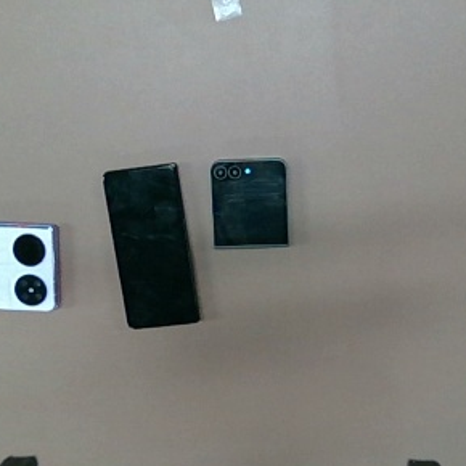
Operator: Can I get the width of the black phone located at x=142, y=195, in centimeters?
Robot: 7.0 cm.
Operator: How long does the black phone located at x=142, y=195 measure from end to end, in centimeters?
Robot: 15.5 cm.
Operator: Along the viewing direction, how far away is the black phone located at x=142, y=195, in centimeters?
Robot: 58.8 cm.
